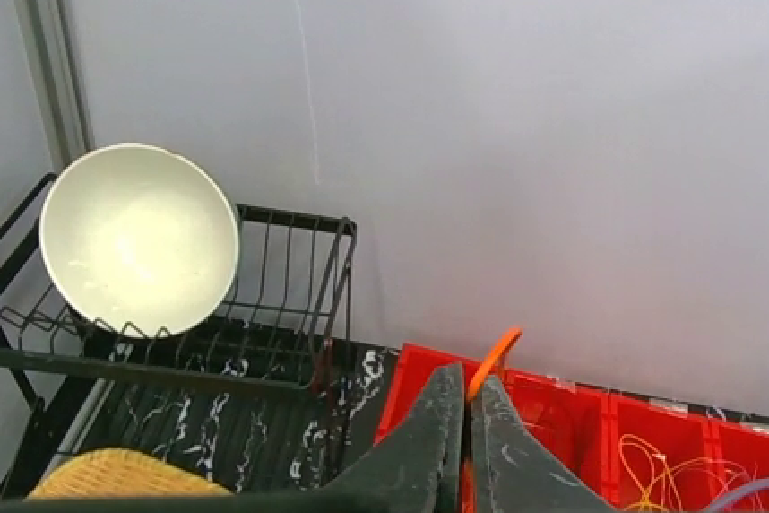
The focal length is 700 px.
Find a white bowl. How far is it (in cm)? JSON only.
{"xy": [140, 237], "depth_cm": 57.3}
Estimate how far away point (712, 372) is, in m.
0.88
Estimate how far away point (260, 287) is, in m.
0.82
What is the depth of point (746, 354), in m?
0.85
